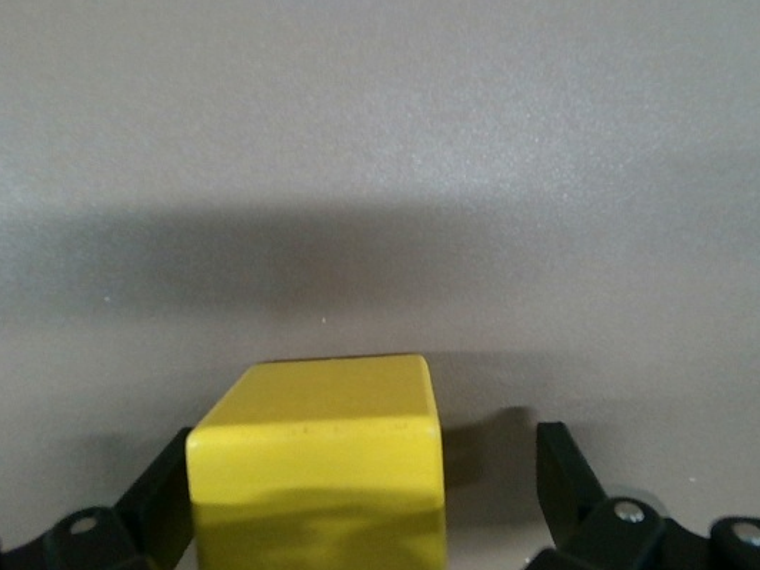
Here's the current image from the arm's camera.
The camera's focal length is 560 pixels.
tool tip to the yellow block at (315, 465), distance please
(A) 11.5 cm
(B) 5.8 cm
(B)
